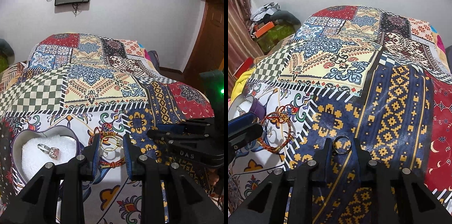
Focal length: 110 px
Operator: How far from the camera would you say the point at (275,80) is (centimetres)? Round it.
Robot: about 19 centimeters
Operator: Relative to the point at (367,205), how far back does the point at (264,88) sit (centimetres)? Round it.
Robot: about 11 centimeters
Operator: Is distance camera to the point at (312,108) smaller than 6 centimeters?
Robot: no
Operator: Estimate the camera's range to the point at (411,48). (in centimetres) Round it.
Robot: about 29 centimeters
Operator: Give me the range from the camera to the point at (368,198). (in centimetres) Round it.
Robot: about 9 centimeters
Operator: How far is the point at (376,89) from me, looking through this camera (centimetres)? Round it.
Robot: about 12 centimeters
